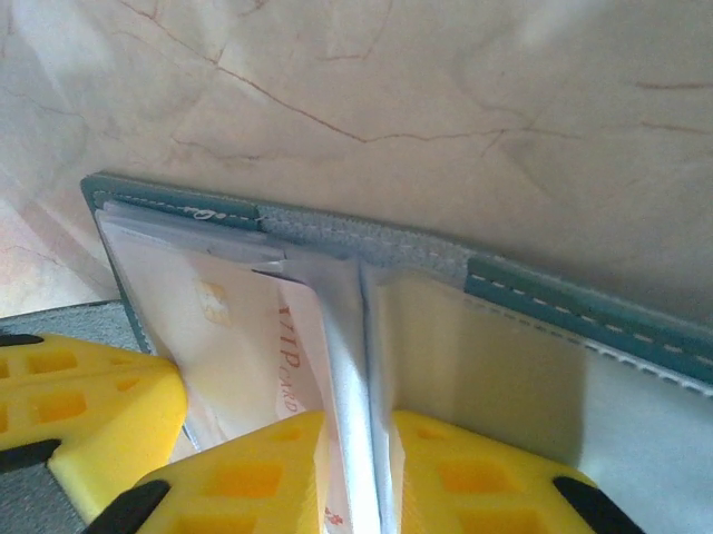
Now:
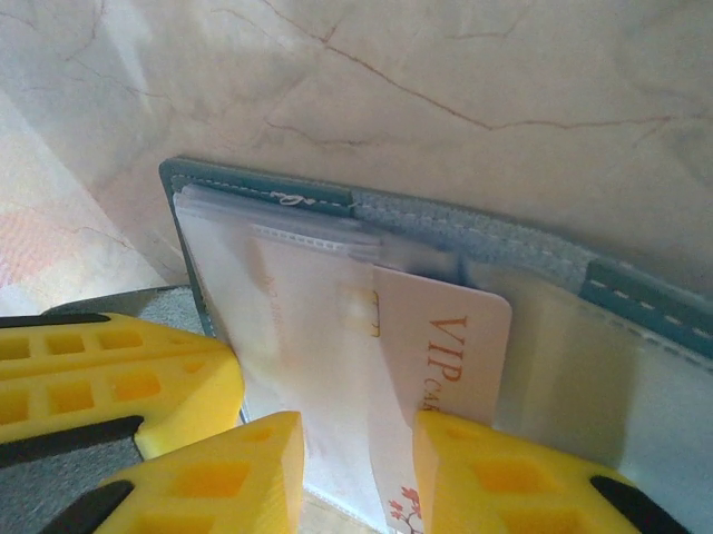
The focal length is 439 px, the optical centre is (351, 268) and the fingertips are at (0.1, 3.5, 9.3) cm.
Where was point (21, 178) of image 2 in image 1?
out of view
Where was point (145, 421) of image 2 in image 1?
[62, 444]
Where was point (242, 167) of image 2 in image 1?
[156, 182]
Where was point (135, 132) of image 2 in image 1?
[54, 150]
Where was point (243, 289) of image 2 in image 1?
[174, 303]
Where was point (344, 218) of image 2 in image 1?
[252, 231]
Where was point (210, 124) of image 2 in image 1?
[122, 141]
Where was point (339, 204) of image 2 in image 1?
[247, 217]
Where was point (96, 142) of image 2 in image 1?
[18, 161]
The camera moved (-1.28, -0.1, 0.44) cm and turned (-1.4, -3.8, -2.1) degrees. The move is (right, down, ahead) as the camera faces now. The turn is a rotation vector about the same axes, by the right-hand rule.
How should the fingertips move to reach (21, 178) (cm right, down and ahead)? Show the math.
Match in image 1: out of view, so can't triangulate
Depth ≈ 17.6 cm
Right of the camera ≈ -13.4 cm
Down from the camera ≈ -3.7 cm
Offset = (right, down, depth) - fingertips = (-13.4, -3.7, 17.6) - (0.1, 3.5, 9.3) = (-13.5, -7.2, 8.3) cm
Would the fingertips close on that exact spot? no
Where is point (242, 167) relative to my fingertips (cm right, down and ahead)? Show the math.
Match in image 1: (156, 182)
Lens distortion: small
With the camera's turn undone = (156, 182) rotated by (1.4, 3.8, 2.1) degrees = (192, 167)
Parallax in x = 192 - 242 = -50 px
Pixels from centre = 192 - 351 = -159 px
Depth = (focal length · move right - pixels from centre · move ahead) / parallax = (439 · (-1.28) - (-159) · 0.44) / (-50) = (-561.92 - (-69.96)) / (-50) = -491.96 / (-50) = 9.8 cm
Right of the camera = (x - centre x) · depth / focal length = (242 - 351) · 9.8 / 439 = -2.4 cm
Down from the camera = (y - centre y) · depth / focal length = (167 - 268) · 9.8 / 439 = -2.3 cm
Offset = (right, down, depth) - fingertips = (-2.4, -2.3, 9.8) - (0.1, 3.5, 9.3) = (-2.5, -5.8, 0.5) cm
Would the fingertips close on that exact spot? no
